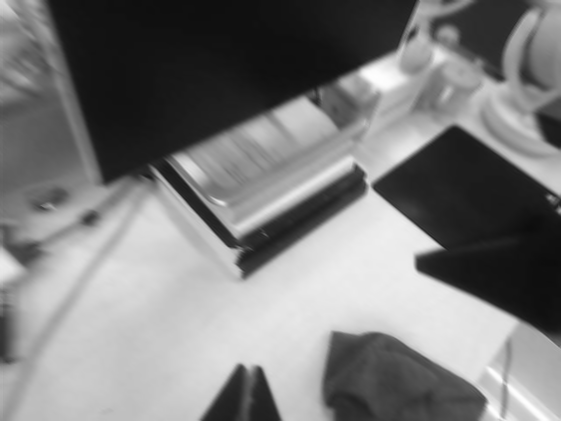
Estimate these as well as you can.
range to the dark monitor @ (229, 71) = 41.1 centimeters.
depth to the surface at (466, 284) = 25.6 centimeters.
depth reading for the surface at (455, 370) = 55.8 centimeters.
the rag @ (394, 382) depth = 48.1 centimeters.
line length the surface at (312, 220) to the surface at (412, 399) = 28.2 centimeters.
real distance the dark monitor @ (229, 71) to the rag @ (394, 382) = 40.3 centimeters.
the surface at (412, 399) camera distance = 48.9 centimeters.
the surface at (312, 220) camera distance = 63.1 centimeters.
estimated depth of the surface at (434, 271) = 26.3 centimeters.
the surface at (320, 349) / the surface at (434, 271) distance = 32.0 centimeters.
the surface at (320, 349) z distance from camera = 54.1 centimeters.
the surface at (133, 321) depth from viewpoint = 52.0 centimeters.
